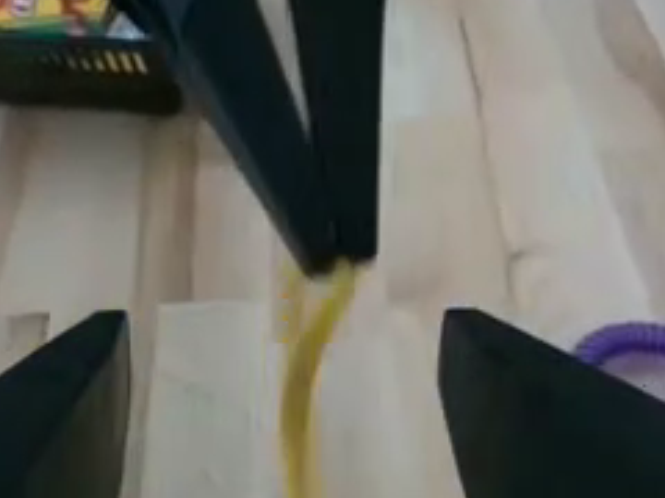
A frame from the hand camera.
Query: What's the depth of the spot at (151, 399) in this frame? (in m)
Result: Close to 0.32 m.
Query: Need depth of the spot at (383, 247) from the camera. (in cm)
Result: Its depth is about 36 cm.
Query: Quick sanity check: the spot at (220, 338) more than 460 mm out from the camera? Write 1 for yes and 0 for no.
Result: 0
